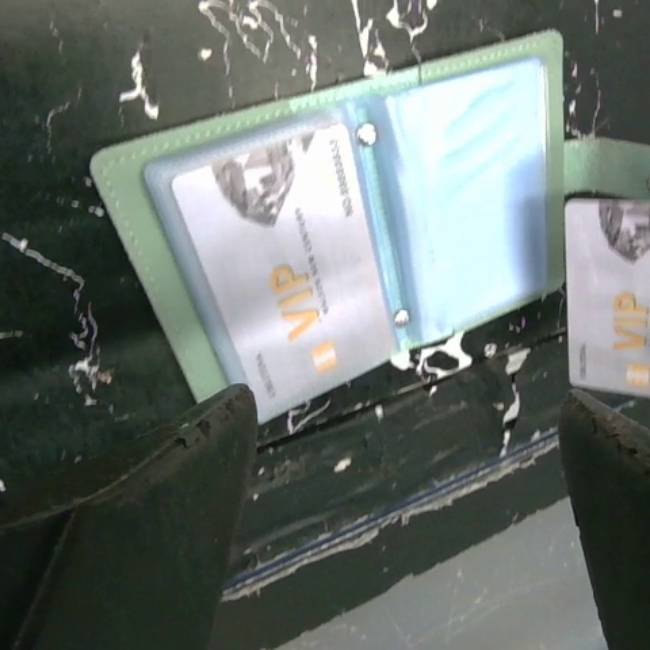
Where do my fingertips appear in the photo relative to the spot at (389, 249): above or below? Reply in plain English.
In the photo, the fingertips are below the spot at (389, 249).
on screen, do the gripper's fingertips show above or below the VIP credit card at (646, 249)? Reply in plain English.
In the photo, the gripper's fingertips are below the VIP credit card at (646, 249).
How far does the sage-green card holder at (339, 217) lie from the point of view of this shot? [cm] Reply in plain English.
It's about 19.1 centimeters away.
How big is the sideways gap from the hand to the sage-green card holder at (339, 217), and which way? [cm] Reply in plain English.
About 2.2 centimeters left.
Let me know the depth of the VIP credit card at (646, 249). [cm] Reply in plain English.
Maybe 19.9 centimeters.
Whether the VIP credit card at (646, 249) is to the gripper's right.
Yes.
